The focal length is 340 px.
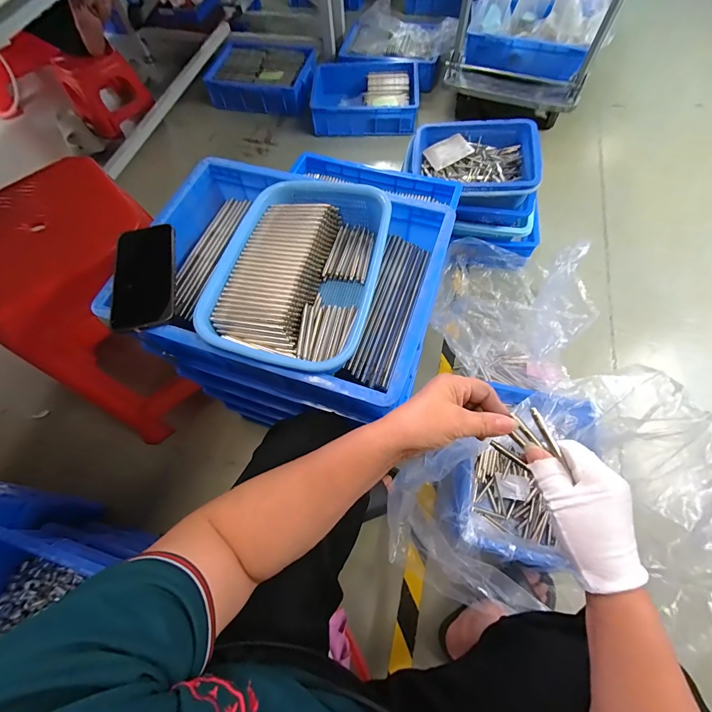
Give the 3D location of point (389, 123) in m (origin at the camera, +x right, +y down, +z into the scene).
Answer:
(0.129, -0.887, 1.310)

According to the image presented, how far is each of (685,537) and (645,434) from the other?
0.166 metres

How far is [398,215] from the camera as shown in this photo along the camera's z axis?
19.81 inches

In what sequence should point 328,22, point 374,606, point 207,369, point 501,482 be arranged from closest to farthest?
point 207,369, point 374,606, point 501,482, point 328,22

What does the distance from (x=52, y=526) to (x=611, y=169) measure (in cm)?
181.5

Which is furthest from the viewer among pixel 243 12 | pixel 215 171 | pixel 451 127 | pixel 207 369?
pixel 243 12

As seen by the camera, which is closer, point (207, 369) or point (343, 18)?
point (207, 369)

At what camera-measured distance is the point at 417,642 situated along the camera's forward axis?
0.681 meters

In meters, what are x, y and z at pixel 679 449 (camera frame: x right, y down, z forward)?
(0.569, 0.164, 0.604)

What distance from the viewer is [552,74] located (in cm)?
112.4

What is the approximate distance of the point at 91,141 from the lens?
131.7cm

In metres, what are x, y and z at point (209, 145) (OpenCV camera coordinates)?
(-0.632, -0.905, 1.479)

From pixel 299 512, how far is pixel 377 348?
0.227 metres

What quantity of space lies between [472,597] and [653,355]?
2.602 feet

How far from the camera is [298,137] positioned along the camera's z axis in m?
1.349

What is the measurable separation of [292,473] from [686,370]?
1.081 meters

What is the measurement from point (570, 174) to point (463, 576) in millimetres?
1321

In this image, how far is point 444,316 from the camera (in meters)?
0.895

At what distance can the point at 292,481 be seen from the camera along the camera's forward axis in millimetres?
326

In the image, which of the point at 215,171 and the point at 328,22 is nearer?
the point at 215,171

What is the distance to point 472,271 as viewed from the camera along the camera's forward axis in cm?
102.1

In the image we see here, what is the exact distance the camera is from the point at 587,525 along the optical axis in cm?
27.7

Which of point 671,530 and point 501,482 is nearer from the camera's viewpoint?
point 671,530
